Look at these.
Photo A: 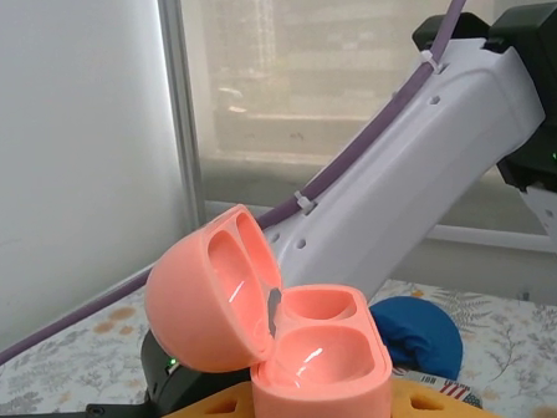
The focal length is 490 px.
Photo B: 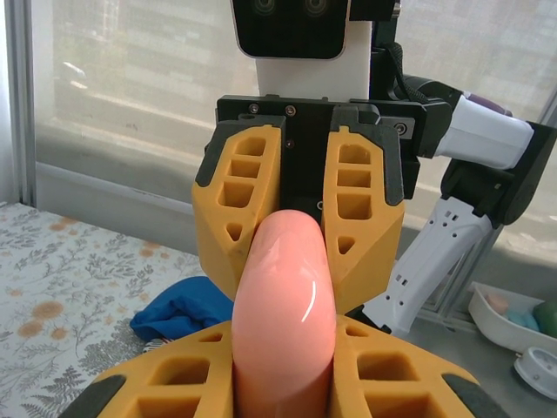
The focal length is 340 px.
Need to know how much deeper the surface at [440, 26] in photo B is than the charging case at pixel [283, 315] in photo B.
58.9 centimetres.

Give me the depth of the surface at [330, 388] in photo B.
7.1 centimetres.

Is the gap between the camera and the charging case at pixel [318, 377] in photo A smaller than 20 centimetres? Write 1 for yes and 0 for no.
1

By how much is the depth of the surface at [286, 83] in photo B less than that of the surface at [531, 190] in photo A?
16.0 centimetres.

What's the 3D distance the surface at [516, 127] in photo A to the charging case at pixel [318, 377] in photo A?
21.1 centimetres.

